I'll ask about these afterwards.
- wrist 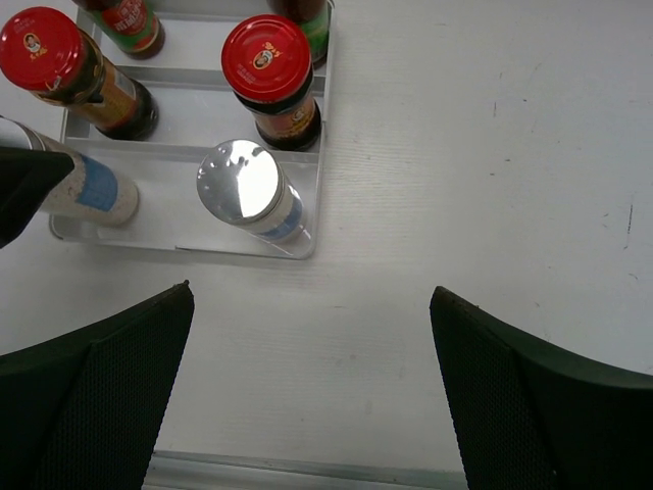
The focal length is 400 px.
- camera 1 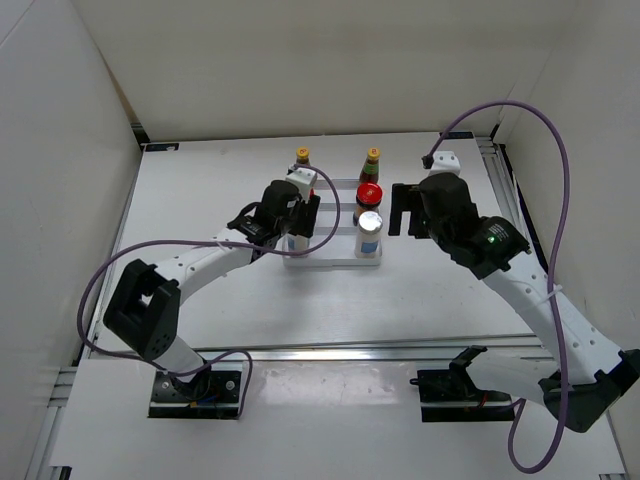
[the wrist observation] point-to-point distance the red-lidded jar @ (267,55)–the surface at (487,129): 0.24 metres
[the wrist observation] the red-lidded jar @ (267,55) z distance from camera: 0.29 metres
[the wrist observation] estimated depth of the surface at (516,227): 0.40 metres
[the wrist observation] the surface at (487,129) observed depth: 0.42 metres
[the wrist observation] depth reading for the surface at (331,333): 0.41 metres
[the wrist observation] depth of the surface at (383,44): 0.43 metres
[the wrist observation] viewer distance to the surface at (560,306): 0.39 metres
